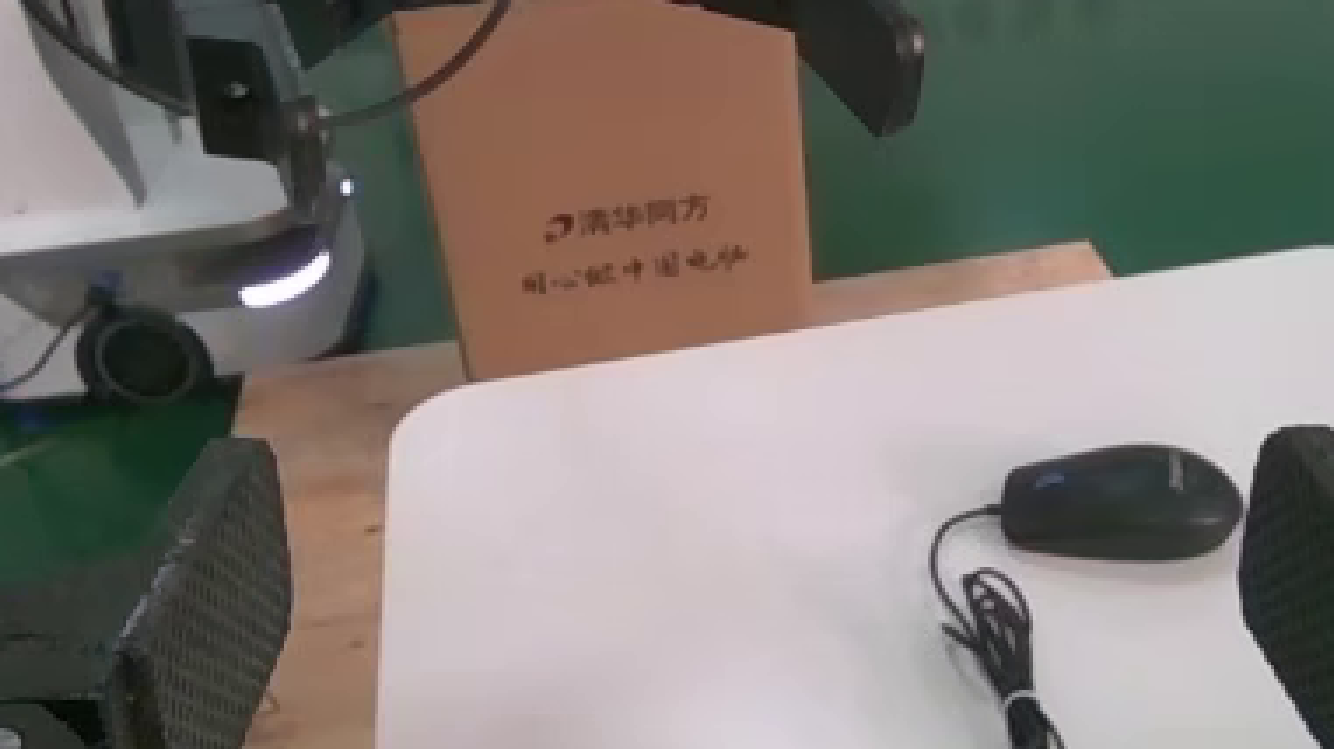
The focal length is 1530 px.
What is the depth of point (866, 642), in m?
0.651
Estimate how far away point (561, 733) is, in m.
0.620
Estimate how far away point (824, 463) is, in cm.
75.2
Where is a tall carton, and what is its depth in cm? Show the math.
Position in the image: (607, 208)
Opposite edges: (428, 204), (804, 141)
Apparent size = √((804 − 428)² + (204 − 141)²) = 381 px
Physical size ≈ 38.3 cm
Depth = focal length × physical size / apparent size = 1530 × 38.3 / 381 = 153.8 cm
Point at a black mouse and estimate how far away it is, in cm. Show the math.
Position in the image: (1122, 502)
Opposite edges: (1116, 446), (1116, 561)
Apparent size = 561 − 446 = 115 px
Physical size ≈ 5.2 cm
Depth = focal length × physical size / apparent size = 1530 × 5.2 / 115 = 69.2 cm
